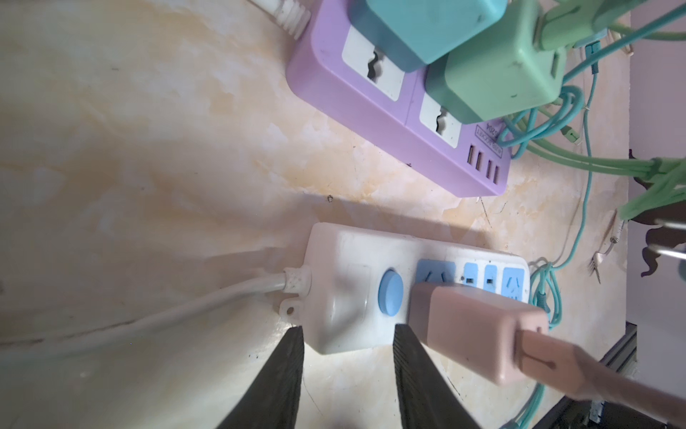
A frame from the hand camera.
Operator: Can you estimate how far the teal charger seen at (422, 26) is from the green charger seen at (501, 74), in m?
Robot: 0.039 m
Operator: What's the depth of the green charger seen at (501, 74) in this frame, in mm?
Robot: 101 mm
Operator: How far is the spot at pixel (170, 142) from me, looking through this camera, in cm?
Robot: 9.5 cm
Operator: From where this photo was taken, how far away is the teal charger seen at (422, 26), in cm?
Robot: 9.2 cm
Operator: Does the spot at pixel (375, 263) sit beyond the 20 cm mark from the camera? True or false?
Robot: false
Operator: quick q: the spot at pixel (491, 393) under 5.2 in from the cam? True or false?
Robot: false
